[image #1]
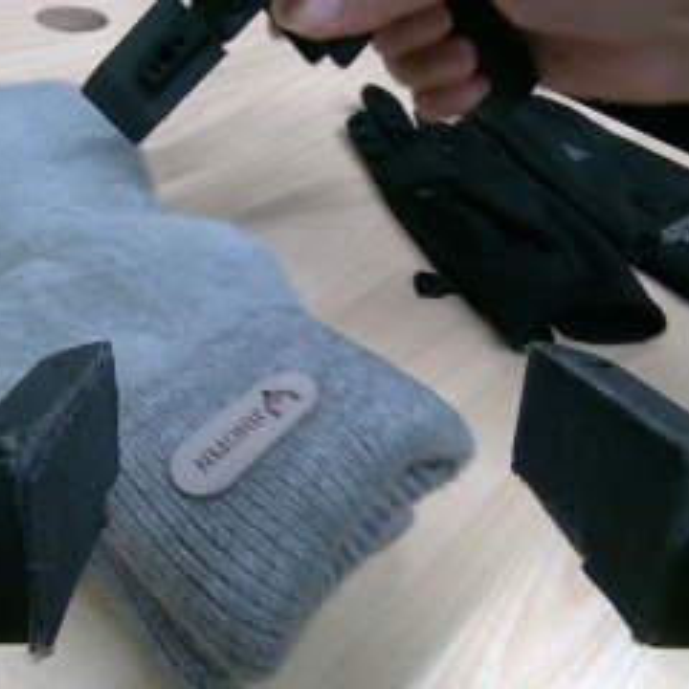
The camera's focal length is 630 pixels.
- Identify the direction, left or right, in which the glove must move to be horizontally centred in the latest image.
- left
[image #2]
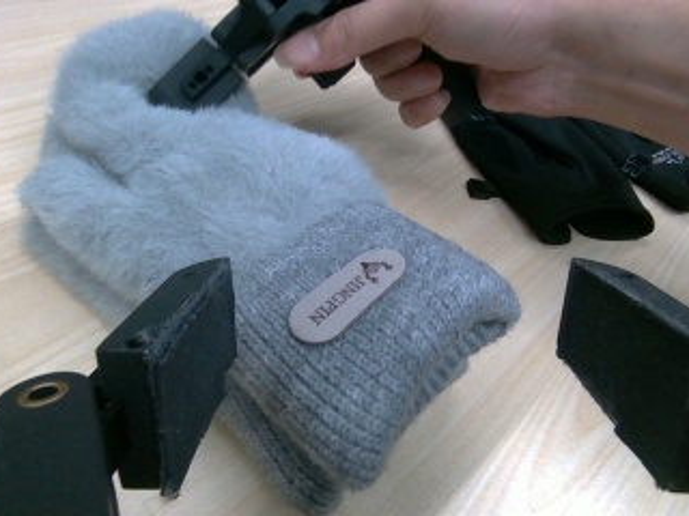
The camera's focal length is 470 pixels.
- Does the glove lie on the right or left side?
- left
